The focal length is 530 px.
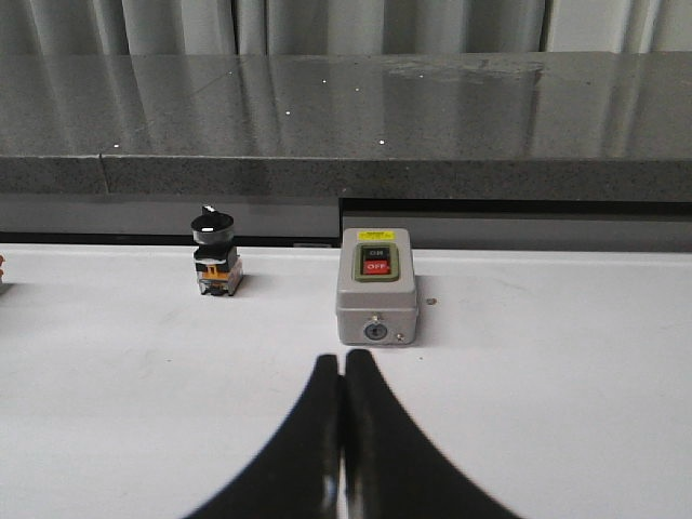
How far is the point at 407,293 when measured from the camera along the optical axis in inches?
14.49

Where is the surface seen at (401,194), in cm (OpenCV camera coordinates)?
(5.4, -4.8, 48.6)

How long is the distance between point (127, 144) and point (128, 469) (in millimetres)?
325

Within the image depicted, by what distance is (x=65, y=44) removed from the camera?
108.1 cm

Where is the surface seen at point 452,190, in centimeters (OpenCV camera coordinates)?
(9.9, -5.1, 48.0)

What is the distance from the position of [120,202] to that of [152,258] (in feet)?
0.222

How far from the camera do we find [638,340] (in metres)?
0.391

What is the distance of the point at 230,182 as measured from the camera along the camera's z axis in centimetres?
49.3

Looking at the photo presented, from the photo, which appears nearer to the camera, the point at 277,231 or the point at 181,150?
the point at 181,150

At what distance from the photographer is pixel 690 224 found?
49.1 cm

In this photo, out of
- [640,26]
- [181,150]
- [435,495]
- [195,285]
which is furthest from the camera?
[640,26]

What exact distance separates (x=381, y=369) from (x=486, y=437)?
0.275 feet

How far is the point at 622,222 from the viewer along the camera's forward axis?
49.7cm

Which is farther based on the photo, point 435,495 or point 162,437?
point 162,437

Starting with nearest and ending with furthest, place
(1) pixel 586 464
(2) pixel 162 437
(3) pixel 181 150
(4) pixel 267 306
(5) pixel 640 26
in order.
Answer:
(1) pixel 586 464
(2) pixel 162 437
(4) pixel 267 306
(3) pixel 181 150
(5) pixel 640 26

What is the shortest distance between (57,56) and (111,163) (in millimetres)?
651

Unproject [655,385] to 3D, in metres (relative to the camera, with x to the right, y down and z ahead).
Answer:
(0.204, 0.090, 0.349)

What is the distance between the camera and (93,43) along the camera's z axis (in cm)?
108.3

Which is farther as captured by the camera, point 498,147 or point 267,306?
point 498,147

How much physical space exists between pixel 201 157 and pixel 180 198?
0.056 metres

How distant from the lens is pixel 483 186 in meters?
0.476

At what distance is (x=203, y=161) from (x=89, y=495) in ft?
0.949

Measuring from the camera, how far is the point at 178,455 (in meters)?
0.311
